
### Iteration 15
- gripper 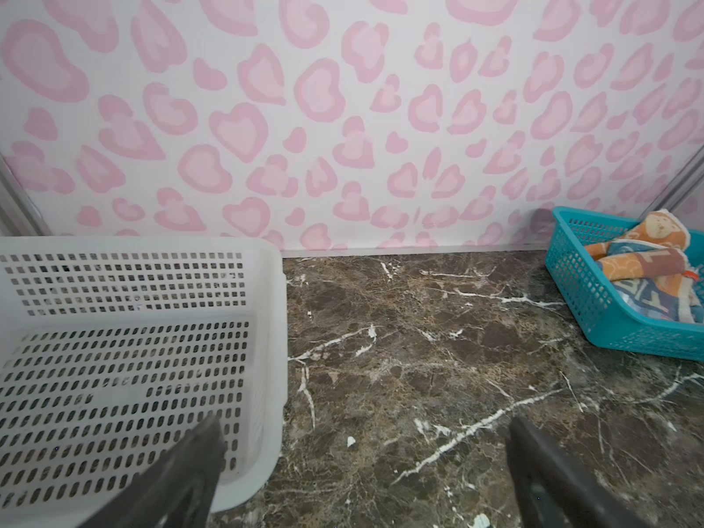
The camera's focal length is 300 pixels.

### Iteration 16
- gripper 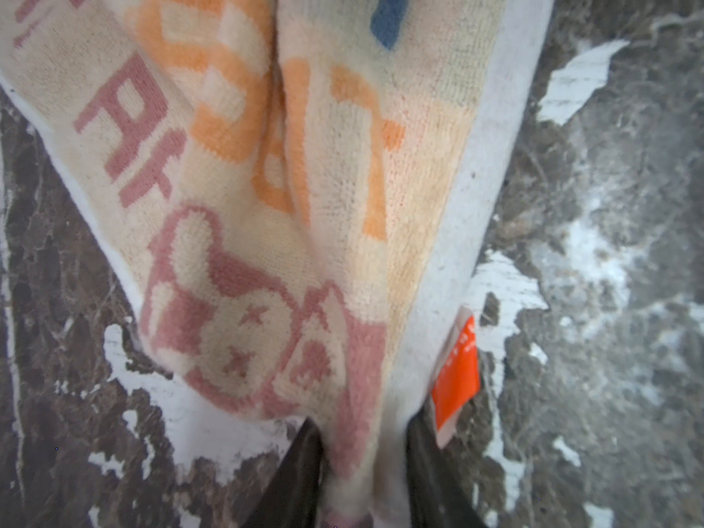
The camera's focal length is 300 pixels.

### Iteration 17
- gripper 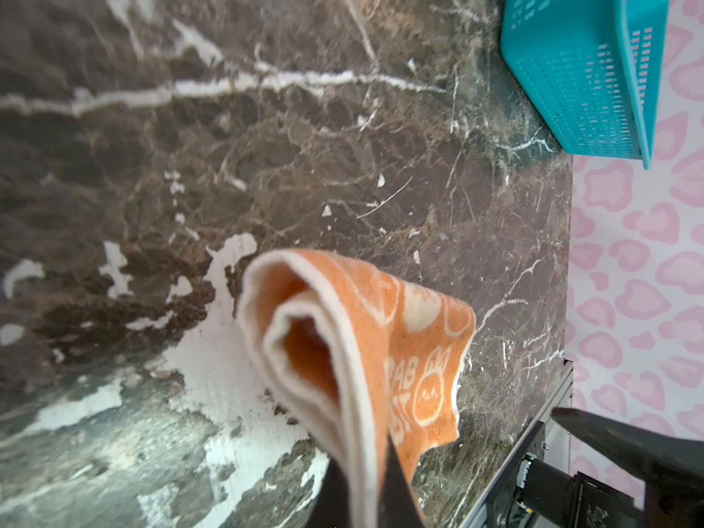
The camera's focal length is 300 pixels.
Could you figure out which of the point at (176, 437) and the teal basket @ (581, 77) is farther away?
The teal basket @ (581, 77)
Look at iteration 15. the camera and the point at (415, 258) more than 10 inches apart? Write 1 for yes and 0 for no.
1
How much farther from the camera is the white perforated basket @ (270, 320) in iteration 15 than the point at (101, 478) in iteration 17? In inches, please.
7.1 inches
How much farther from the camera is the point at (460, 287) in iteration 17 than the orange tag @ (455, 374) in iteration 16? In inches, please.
8.0 inches
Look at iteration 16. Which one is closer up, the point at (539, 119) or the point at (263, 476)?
The point at (539, 119)
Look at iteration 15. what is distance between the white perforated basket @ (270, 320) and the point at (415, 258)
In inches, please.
Around 13.2 inches
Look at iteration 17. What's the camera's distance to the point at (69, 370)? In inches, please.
Around 4.4 inches
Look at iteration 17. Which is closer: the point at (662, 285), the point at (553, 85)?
The point at (553, 85)
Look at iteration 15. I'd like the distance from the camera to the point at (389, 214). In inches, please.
Around 21.6 inches
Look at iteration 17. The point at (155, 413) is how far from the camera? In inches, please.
Around 5.2 inches
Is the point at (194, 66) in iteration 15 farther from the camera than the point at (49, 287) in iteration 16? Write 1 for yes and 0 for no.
1
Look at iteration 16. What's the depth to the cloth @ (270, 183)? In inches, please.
Around 4.0 inches
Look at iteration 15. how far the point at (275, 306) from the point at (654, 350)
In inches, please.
Around 22.8 inches
